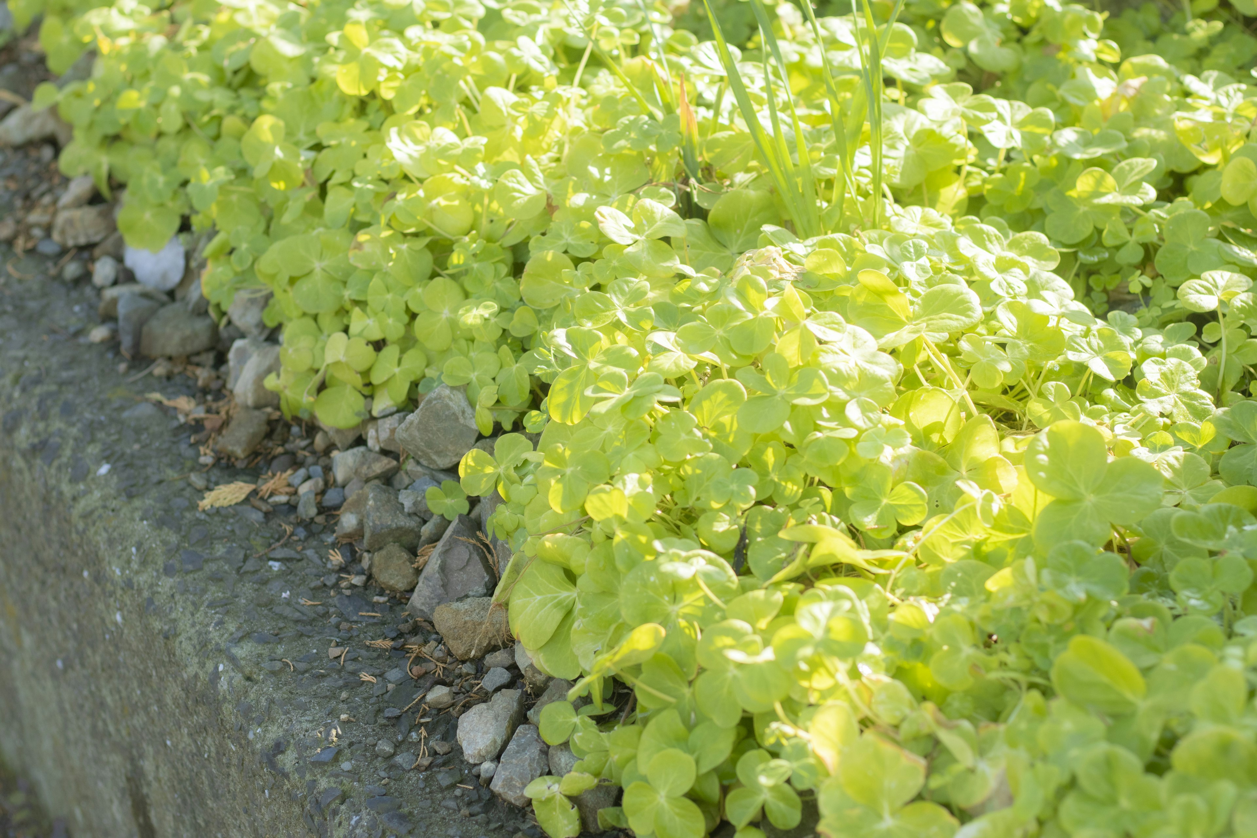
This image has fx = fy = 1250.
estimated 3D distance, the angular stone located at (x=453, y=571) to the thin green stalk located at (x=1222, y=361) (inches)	13.1
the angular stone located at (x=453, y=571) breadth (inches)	1.2
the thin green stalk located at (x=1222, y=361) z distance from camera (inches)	20.1
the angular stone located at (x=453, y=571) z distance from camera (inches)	21.3
